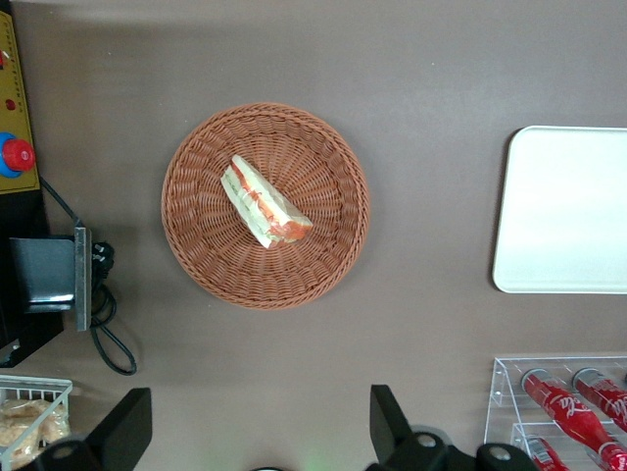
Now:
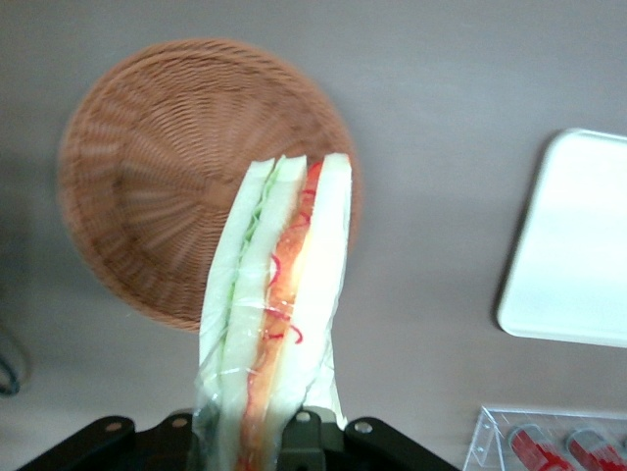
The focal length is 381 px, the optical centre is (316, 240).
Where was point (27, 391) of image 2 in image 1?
[141, 370]
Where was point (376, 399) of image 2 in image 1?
[405, 358]
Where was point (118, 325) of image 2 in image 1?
[202, 314]
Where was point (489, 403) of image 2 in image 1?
[500, 354]
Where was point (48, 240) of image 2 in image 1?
[150, 256]
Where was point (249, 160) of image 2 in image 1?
[287, 179]
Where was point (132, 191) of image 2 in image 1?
[206, 213]
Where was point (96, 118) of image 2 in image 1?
[183, 164]
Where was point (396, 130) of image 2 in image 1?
[391, 145]
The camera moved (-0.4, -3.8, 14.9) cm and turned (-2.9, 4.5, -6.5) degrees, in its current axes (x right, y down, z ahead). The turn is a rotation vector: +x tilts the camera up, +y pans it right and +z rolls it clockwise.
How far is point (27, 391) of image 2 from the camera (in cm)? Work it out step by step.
Same point in image 1: (141, 370)
Lens distortion: small
Without the rotation = (141, 370) rotated by (2.9, -4.5, 6.5) degrees = (93, 331)
Disparity in x = 93 − 27 = 66 px
Pixels from centre = 93 − 316 = -223 px
Depth = (focal length × move right − pixels from centre × move ahead) / disparity = (381 × (-0.4) − (-223) × 14.9) / 66 = (-152.4 − (-3322.7)) / 66 = 3170.3 / 66 = 48.0 cm
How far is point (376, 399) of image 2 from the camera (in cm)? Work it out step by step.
Same point in image 1: (405, 358)
Lens distortion: small
Without the rotation = (405, 358) rotated by (2.9, -4.5, 6.5) degrees = (361, 343)
Disparity in y = 343 − 399 = -56 px
Pixels from centre = 343 − 240 = 103 px
Depth = (focal length × move down − pixels from centre × move ahead) / disparity = (381 × (-3.8) − 103 × 14.9) / (-56) = (-1447.8 − 1534.7) / (-56) = -2982.5 / (-56) = 53.3 cm
